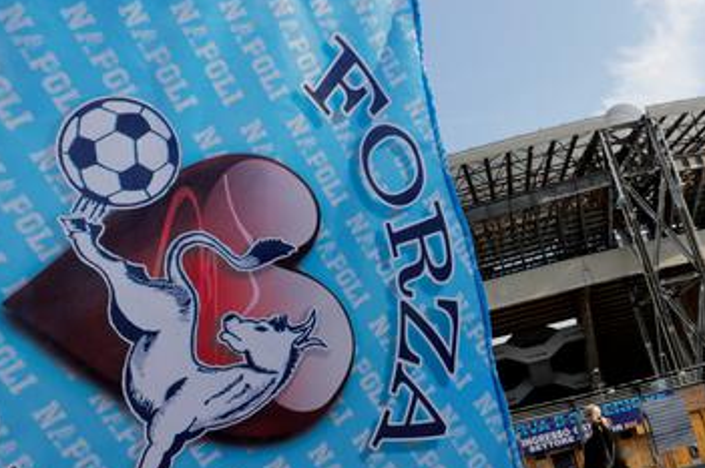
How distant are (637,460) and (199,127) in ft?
61.0

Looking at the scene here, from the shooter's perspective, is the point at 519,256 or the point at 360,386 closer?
the point at 360,386

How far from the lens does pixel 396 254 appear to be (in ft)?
5.89

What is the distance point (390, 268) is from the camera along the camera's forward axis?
5.83 ft

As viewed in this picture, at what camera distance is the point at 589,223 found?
102 feet

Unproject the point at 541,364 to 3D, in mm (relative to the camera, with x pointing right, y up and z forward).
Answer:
(10431, -7205, 34270)

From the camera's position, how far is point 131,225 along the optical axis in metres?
1.67

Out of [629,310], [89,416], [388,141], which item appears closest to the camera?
[89,416]

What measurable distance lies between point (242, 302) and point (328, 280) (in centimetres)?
23

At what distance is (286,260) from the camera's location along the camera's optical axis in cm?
172

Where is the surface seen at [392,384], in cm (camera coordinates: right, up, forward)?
(11, -40, 172)

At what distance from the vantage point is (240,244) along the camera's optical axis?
1.70 metres

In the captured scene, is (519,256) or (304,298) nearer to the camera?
(304,298)

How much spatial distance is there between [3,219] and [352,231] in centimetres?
81

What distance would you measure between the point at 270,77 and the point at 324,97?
15 cm

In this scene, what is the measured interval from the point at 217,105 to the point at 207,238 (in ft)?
1.22

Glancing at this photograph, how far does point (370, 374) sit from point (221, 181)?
2.04ft

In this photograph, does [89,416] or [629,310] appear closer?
[89,416]

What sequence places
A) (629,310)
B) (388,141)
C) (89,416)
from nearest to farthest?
(89,416) < (388,141) < (629,310)

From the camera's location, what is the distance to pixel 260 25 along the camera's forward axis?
191 centimetres

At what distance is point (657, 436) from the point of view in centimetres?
1674

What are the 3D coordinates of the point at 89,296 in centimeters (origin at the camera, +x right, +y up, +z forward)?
(-60, -15, 162)

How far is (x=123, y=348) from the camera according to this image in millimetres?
1589
